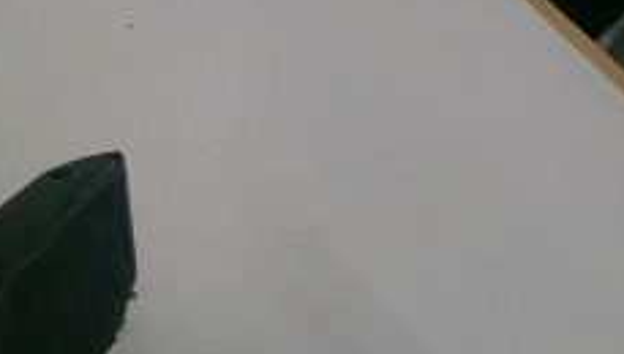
The point at (104,6) is at a depth of 24 centimetres.
Of the pair the point at (254,140) and the point at (347,23), the one farther out is the point at (347,23).
The point at (418,243) and the point at (249,211) sit about 7 centimetres from each other.
Out of the point at (175,347) and the point at (418,243), the one further from the camera is the point at (418,243).
The point at (143,123) appears at a camera distance of 21 centimetres.
The estimated depth of the point at (249,211) from the camera is 21 centimetres.
The 3D distance between the point at (104,6) and the point at (347,23) comes to 12 centimetres.
